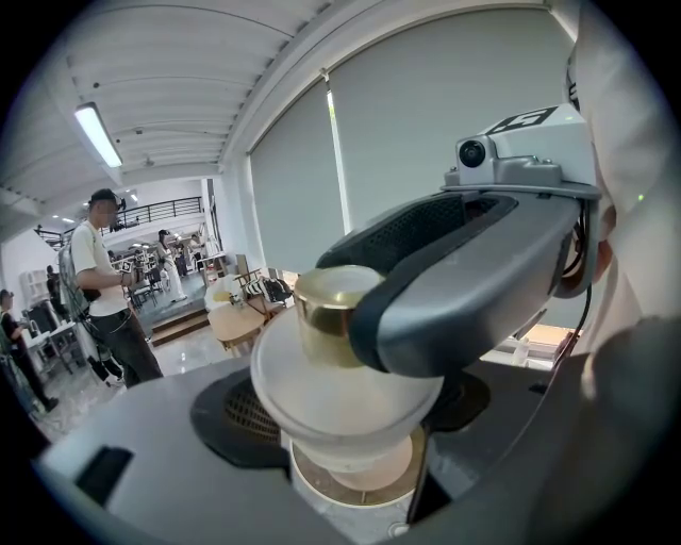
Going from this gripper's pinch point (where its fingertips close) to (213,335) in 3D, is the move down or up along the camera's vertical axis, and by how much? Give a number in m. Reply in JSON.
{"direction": "down", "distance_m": 0.937}

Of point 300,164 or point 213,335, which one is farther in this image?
point 213,335

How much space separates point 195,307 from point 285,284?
2.36 meters

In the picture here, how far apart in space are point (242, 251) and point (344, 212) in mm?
2262

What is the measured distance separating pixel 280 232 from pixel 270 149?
1.06 metres

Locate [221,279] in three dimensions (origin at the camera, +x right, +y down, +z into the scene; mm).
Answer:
(-2328, 184, 2675)

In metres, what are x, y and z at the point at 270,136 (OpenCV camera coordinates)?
(-0.886, -1.652, 1.550)

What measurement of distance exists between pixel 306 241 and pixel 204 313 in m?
2.60

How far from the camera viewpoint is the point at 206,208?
16.956 feet

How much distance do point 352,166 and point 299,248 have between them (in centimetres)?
98.4

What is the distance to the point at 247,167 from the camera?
2033 millimetres

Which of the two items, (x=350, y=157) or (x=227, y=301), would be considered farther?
(x=227, y=301)

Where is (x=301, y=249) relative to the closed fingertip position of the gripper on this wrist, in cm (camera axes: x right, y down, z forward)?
(-44.1, -27.0, 155.6)

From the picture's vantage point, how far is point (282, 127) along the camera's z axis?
1.38 metres

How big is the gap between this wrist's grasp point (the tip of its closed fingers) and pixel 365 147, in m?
1.22

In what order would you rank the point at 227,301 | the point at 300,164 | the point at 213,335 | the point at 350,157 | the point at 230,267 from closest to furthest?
the point at 350,157, the point at 300,164, the point at 213,335, the point at 227,301, the point at 230,267

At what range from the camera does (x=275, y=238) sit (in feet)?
6.58

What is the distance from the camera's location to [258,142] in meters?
1.74

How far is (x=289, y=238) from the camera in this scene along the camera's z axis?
5.767 ft

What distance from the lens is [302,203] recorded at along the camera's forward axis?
57.77 inches

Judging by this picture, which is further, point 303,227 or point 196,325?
point 196,325

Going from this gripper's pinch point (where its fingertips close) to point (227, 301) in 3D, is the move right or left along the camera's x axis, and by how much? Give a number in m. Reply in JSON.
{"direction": "left", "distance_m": 1.952}

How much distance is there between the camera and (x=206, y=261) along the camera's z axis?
2.84 m

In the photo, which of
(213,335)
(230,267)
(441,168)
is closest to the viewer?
(441,168)

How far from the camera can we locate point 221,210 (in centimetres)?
297.3

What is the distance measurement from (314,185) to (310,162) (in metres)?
0.23

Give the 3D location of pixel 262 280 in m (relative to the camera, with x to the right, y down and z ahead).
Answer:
(-0.848, 0.112, 1.594)
